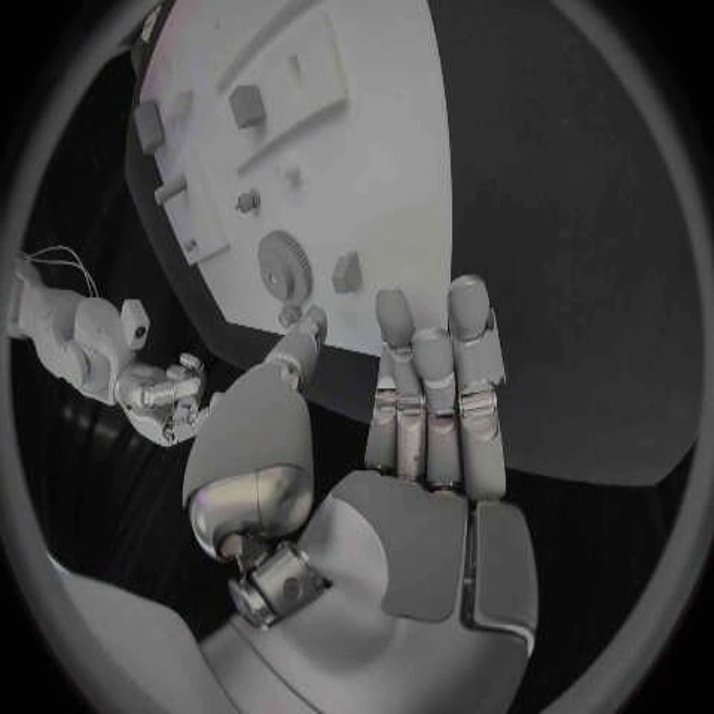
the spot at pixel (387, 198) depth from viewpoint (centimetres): 10.5
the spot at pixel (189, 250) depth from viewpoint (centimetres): 20.1
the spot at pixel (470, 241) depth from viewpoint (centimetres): 10.4
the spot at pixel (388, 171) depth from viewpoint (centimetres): 9.5
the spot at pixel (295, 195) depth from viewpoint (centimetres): 12.6
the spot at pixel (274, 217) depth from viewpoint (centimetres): 14.5
